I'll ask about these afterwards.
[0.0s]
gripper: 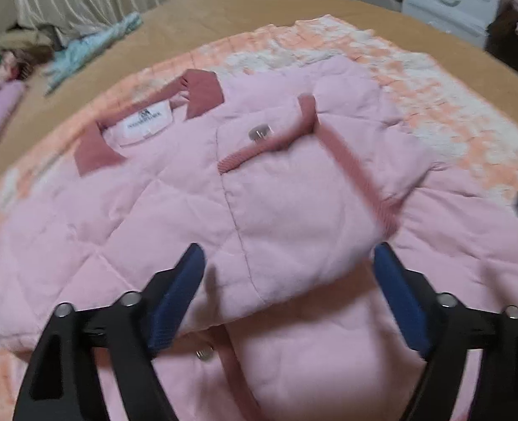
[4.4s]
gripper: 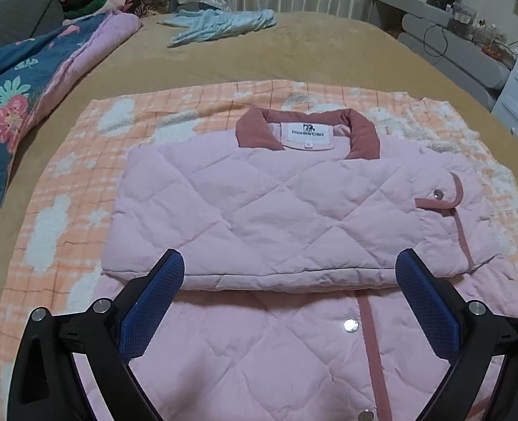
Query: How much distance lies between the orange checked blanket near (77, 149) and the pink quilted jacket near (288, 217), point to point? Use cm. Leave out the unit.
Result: 44.7
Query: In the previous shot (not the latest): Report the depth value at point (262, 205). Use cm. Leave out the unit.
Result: 15.8
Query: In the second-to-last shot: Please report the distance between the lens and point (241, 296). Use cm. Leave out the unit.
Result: 14.0
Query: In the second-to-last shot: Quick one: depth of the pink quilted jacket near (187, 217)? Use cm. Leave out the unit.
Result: 16.9
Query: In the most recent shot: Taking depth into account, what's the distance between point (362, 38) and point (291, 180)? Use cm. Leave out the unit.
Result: 104.6
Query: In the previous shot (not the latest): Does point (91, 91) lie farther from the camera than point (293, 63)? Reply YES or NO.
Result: YES
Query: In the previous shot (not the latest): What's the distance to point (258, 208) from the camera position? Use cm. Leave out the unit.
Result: 15.8
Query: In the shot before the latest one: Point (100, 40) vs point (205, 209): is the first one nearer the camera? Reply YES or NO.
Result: NO
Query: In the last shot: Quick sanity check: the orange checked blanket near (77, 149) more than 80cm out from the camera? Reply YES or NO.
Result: NO
